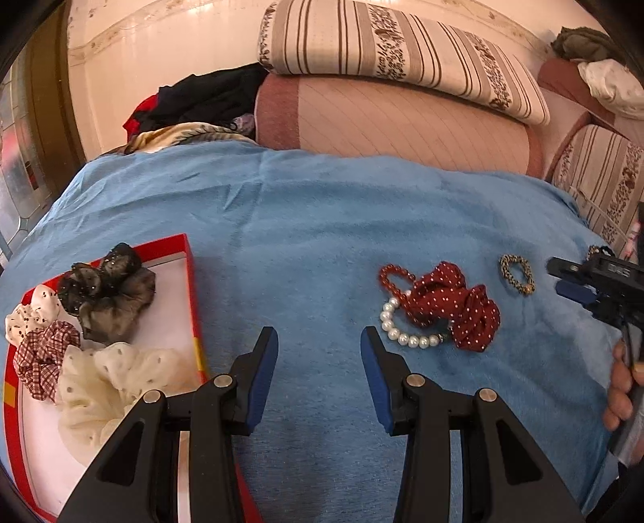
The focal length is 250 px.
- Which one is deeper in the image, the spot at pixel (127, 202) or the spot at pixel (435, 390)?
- the spot at pixel (127, 202)
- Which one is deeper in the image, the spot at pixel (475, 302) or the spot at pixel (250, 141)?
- the spot at pixel (250, 141)
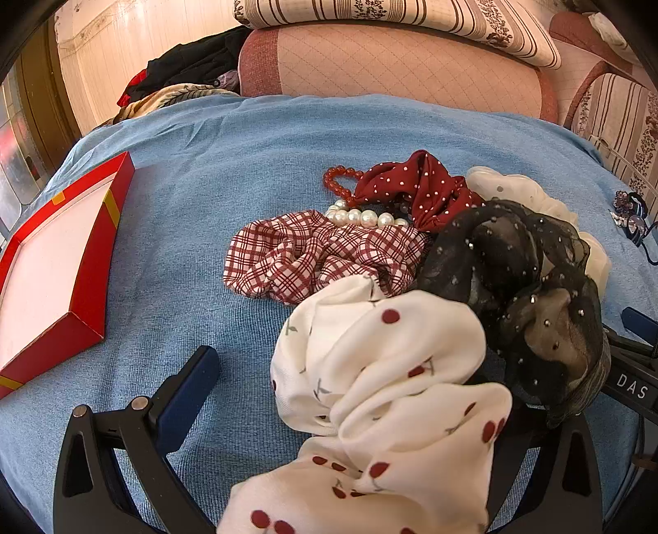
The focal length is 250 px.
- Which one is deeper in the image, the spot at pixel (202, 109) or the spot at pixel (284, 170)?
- the spot at pixel (202, 109)
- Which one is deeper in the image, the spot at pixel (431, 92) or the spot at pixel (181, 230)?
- the spot at pixel (431, 92)
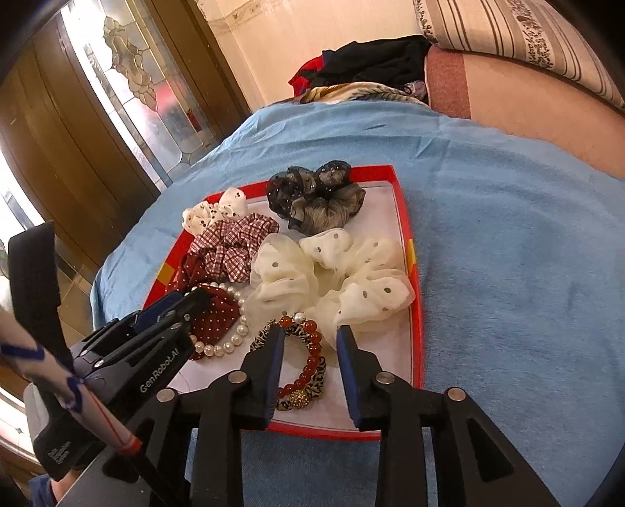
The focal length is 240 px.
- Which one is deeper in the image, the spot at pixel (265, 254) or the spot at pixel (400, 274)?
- the spot at pixel (265, 254)
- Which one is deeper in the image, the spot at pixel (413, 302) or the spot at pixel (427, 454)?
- the spot at pixel (413, 302)
